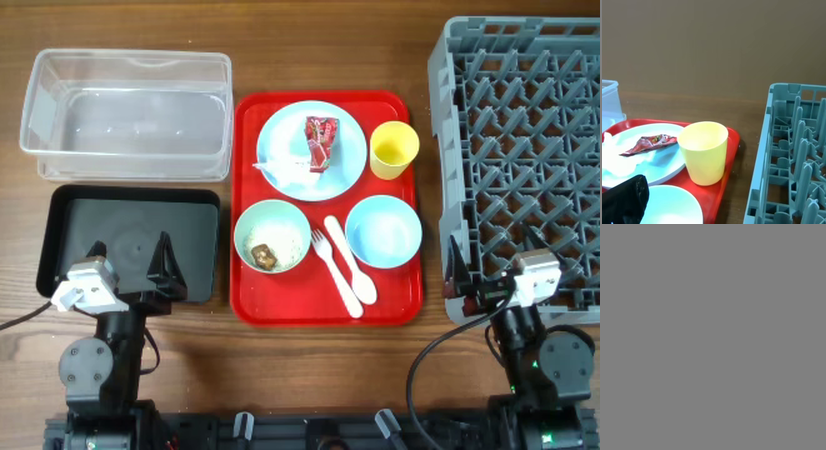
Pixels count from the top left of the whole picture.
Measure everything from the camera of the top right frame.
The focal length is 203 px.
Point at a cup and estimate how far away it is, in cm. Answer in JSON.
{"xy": [704, 151], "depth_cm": 28.0}
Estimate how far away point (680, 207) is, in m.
0.264
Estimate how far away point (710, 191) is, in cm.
31.7
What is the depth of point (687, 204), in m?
0.258
